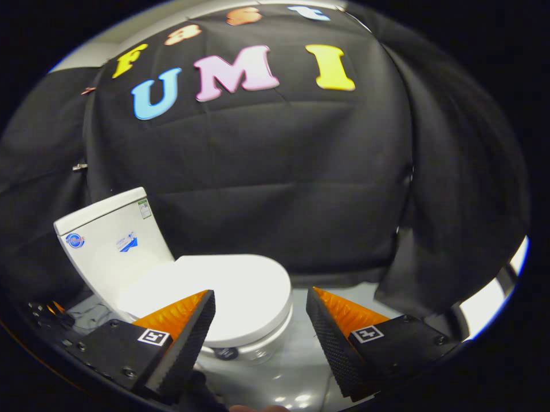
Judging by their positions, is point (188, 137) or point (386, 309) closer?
point (386, 309)

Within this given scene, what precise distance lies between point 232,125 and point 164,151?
0.362 meters

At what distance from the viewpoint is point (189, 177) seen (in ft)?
2.476

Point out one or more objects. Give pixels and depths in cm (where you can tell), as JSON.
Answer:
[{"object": "bowl", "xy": [257, 346]}, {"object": "glossy grey floor", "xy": [291, 366]}, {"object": "black cloth wall", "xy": [263, 172], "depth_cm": 70.9}]

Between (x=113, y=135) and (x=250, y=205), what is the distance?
101.7cm

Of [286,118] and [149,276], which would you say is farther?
[286,118]

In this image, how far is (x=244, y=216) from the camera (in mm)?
768

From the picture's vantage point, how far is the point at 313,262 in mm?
784

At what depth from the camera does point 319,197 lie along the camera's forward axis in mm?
703

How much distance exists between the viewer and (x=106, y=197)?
0.880 metres

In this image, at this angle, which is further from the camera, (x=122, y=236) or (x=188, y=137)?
(x=188, y=137)

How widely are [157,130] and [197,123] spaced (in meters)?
0.236

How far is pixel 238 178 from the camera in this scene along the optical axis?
0.728 m

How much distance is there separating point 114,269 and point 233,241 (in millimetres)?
527

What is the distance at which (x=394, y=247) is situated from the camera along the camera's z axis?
0.710 m

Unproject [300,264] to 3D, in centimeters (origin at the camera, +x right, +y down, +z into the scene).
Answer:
(11.7, 29.5, 79.6)

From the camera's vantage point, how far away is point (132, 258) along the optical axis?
1.384ft

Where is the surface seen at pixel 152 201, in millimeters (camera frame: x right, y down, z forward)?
(-622, -35, 815)
